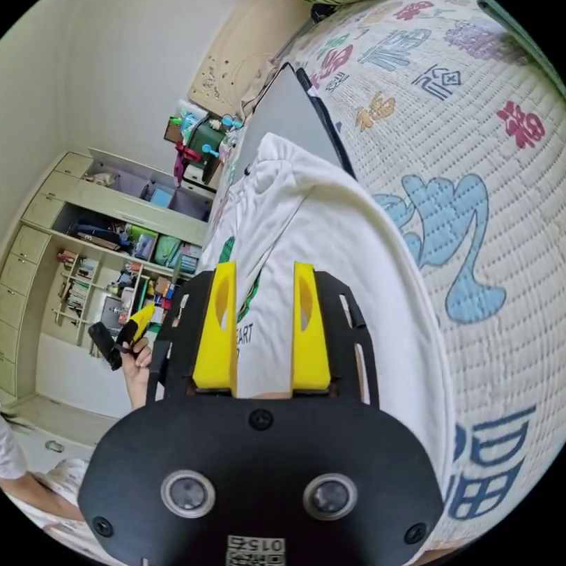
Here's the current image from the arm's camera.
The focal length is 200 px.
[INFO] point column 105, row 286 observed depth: 4.97 m
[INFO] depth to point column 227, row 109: 3.38 m
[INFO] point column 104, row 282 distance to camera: 4.99 m
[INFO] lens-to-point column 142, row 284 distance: 5.38 m
